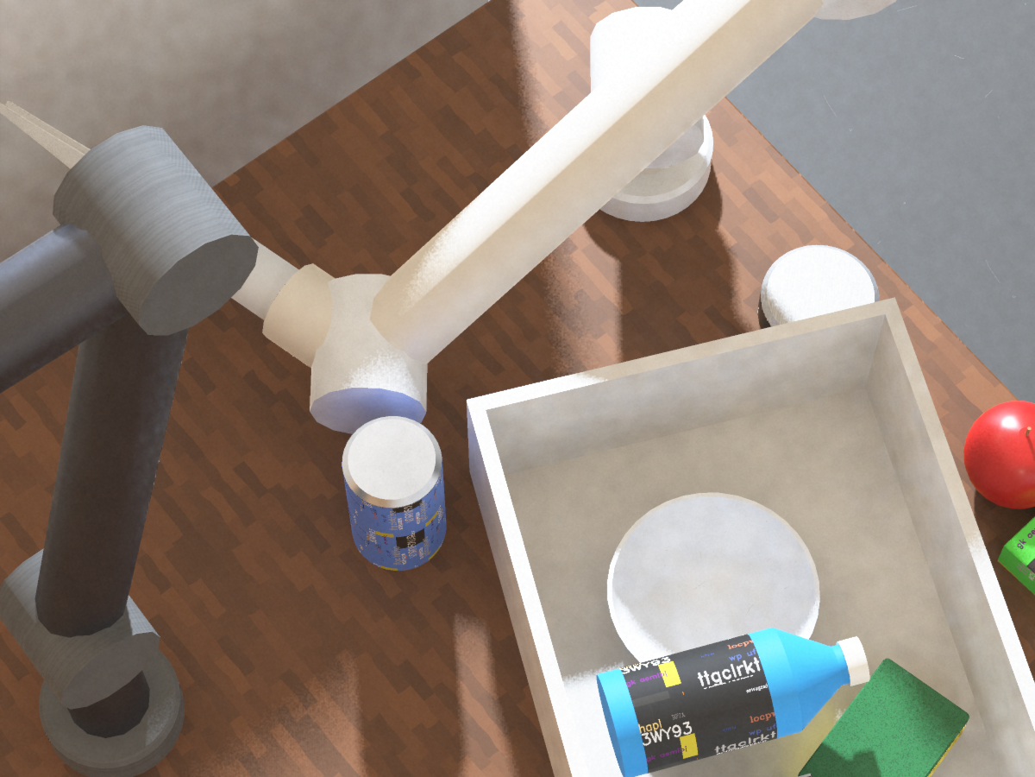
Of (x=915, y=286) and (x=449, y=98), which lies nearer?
(x=449, y=98)

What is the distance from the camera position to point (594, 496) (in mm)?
1900

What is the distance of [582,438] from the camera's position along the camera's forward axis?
6.184 ft

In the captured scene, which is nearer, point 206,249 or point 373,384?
point 206,249

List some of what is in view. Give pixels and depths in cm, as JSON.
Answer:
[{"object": "bottle", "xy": [722, 697], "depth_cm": 172.0}]

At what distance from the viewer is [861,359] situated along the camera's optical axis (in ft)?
6.20

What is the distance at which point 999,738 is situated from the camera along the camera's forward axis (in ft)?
5.89

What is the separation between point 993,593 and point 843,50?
133.3 centimetres

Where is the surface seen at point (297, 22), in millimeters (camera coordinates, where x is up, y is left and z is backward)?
(295, 177, -2183)

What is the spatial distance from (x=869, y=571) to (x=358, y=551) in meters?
0.36

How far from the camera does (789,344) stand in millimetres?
1835

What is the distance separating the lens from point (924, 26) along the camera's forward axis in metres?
2.99

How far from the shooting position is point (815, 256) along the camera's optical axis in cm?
194.5

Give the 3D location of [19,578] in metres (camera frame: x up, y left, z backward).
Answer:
(-0.116, 0.304, -1.652)

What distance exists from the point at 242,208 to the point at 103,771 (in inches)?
17.51

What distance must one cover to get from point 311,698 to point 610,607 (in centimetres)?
21.4

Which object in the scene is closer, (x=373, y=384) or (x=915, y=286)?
(x=373, y=384)

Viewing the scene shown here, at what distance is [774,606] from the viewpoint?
73.05 inches
